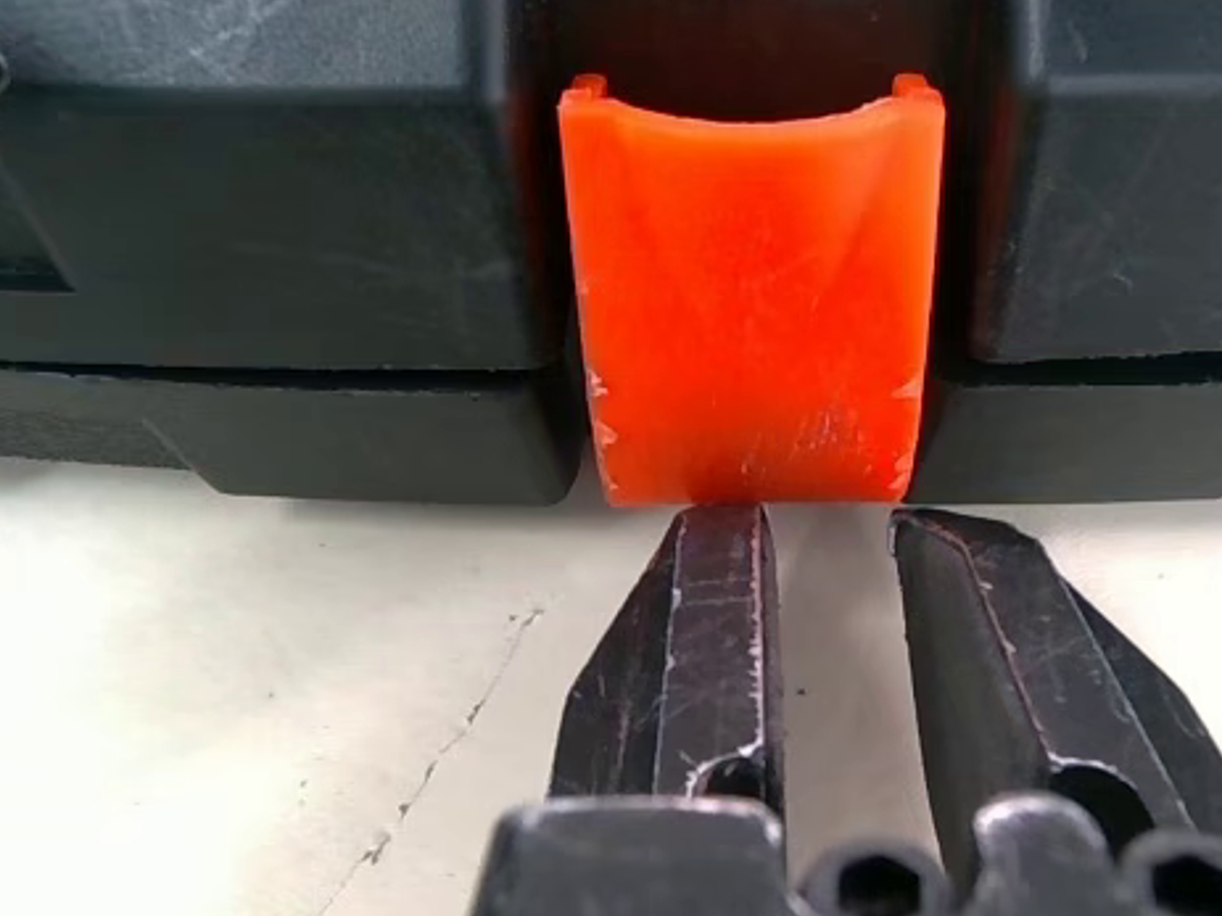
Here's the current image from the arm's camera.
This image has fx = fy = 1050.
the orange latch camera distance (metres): 0.076
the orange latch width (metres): 0.026
